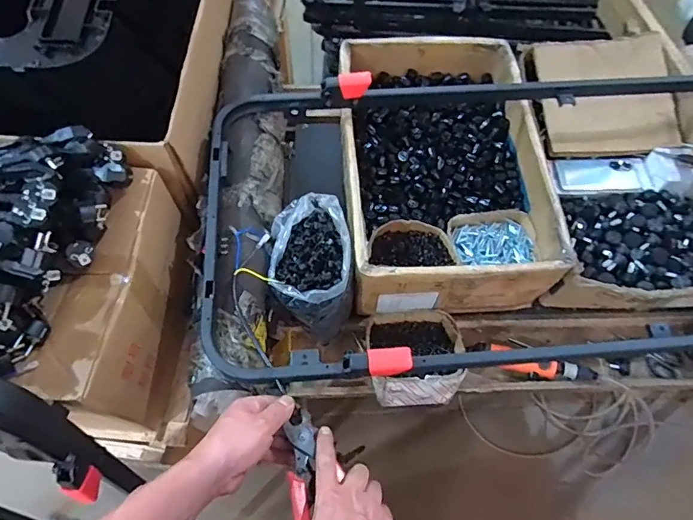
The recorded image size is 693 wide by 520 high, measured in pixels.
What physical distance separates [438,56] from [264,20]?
1.225 ft

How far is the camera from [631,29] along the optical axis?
1.03m

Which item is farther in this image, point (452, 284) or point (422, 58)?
point (422, 58)

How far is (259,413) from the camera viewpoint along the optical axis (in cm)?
54.0

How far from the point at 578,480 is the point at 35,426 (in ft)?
4.66

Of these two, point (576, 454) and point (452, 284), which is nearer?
point (452, 284)

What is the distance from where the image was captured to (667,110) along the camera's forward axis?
38.02 inches

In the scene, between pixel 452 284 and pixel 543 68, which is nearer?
pixel 452 284

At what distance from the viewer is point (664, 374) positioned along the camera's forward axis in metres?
0.87

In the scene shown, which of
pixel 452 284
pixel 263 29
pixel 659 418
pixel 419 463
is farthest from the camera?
pixel 659 418

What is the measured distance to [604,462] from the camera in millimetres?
1384

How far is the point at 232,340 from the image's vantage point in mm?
649

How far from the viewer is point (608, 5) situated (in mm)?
1100

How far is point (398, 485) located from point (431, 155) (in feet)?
3.16

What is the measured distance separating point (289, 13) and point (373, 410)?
1.71m

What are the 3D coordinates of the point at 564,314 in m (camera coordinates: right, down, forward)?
(0.423, 0.106, 0.900)

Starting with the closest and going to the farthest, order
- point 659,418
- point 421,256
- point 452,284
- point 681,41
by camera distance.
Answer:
1. point 452,284
2. point 421,256
3. point 681,41
4. point 659,418

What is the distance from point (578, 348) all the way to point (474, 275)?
0.594 feet

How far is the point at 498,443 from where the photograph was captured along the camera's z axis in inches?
56.09

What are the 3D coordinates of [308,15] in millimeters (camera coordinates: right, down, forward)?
(-124, -796, 1514)

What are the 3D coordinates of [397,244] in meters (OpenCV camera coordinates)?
(0.095, -0.030, 0.872)

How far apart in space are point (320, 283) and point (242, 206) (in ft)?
0.58

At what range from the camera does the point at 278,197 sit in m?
0.80
